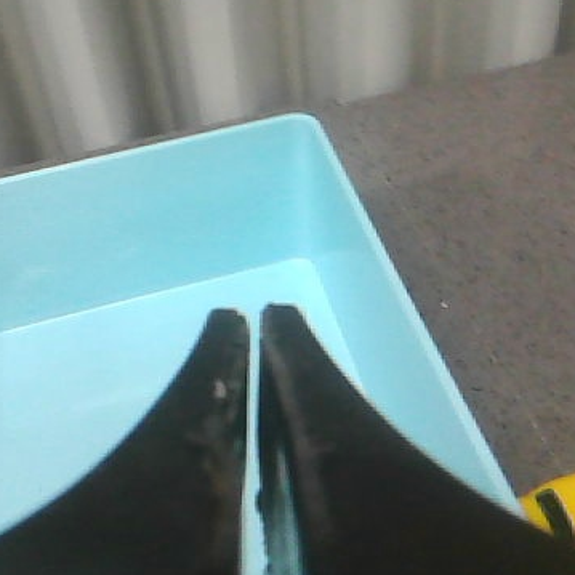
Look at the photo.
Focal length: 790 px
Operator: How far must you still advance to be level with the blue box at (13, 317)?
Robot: about 29.9 cm
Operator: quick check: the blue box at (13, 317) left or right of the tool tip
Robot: left
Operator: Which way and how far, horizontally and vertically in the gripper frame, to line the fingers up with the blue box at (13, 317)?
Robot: left: 12.9 cm, down: 16.1 cm
